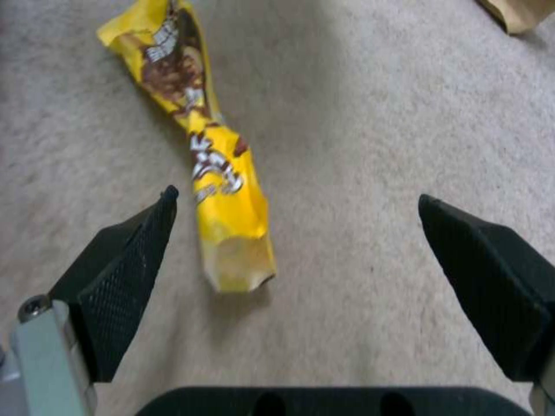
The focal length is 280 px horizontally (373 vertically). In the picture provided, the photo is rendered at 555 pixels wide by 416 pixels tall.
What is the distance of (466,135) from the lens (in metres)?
0.273

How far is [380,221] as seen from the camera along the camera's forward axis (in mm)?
212

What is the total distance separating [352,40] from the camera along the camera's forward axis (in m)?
0.291

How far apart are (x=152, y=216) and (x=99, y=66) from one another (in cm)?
15.9

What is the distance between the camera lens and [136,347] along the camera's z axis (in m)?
0.150

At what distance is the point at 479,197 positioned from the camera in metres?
0.245

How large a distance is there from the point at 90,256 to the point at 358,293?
154 millimetres

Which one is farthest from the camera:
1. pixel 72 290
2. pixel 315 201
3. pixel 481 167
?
pixel 481 167

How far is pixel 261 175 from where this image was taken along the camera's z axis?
205mm

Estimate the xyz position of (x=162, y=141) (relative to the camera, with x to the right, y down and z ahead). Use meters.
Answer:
(-0.082, -0.035, 0.197)

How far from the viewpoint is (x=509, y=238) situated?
8.7 centimetres

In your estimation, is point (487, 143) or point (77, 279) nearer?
point (77, 279)

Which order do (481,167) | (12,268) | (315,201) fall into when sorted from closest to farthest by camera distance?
(12,268) → (315,201) → (481,167)

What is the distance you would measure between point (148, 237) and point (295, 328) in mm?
100

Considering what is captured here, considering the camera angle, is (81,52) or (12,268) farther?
(81,52)

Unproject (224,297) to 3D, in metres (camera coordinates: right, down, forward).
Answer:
(-0.033, 0.041, 0.170)

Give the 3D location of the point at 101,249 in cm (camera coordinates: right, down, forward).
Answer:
(-5.6, 1.0, 8.8)

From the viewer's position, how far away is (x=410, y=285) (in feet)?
0.647

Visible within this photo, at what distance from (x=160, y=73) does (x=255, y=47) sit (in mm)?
92

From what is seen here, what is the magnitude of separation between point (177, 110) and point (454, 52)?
0.319 metres

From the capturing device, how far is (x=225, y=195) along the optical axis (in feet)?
0.520

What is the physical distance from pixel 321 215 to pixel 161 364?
0.123m

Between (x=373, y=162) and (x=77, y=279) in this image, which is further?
(x=373, y=162)
